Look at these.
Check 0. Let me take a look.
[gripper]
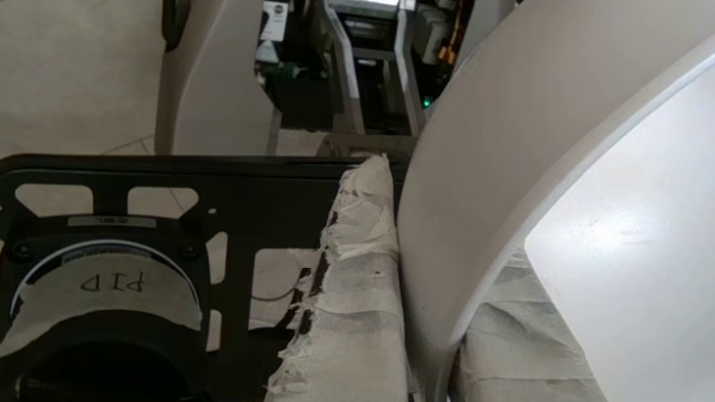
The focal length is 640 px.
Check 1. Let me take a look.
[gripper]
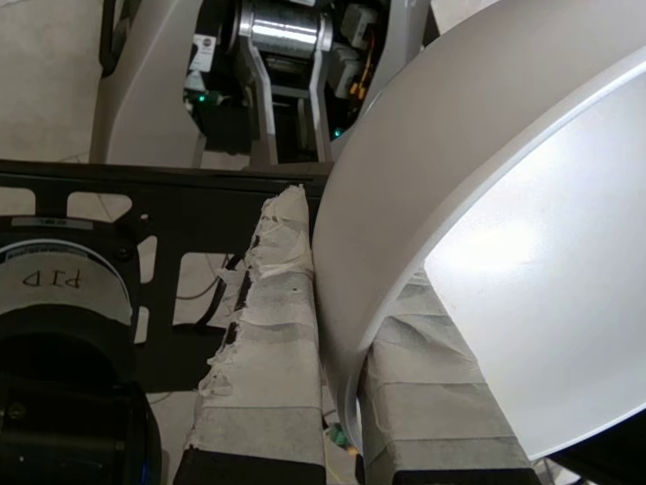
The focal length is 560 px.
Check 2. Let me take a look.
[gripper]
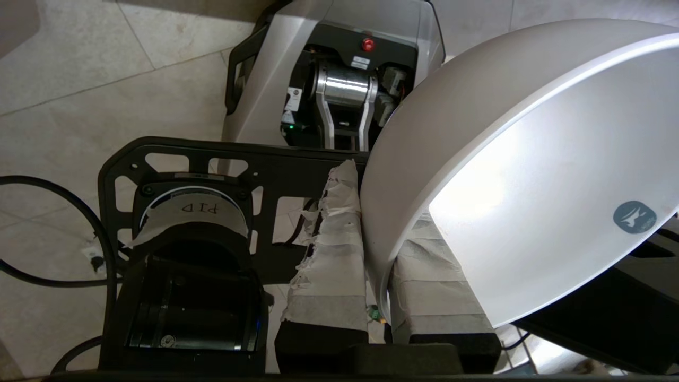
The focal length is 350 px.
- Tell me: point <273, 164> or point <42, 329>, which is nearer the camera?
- point <273, 164>
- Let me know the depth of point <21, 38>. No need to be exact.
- I'd estimate 69 centimetres.
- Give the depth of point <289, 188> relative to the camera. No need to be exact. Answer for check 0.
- I'd say 34 centimetres.
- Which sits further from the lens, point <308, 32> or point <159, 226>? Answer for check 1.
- The more distant is point <308, 32>.
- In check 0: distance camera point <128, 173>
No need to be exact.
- About 32 centimetres from the camera.
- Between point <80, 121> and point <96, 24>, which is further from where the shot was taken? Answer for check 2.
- Point <80, 121> is the farther one.
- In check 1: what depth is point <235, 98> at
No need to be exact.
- It's roughly 101 centimetres from the lens.
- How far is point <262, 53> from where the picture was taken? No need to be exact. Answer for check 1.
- Looks like 92 centimetres.
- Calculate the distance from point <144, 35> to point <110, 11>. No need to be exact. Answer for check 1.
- About 7 centimetres, straight-line.
